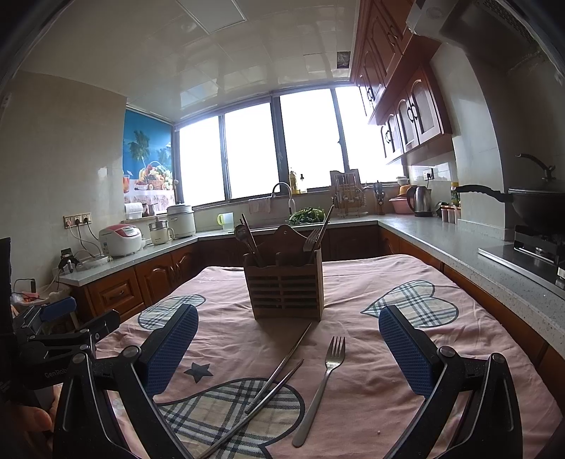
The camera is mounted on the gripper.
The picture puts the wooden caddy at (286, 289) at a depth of 0.40m.
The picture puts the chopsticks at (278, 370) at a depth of 0.27m.
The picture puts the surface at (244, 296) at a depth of 0.55m.
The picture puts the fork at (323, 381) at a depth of 0.23m.
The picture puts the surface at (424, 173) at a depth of 1.55m.
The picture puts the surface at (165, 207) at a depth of 2.21m.
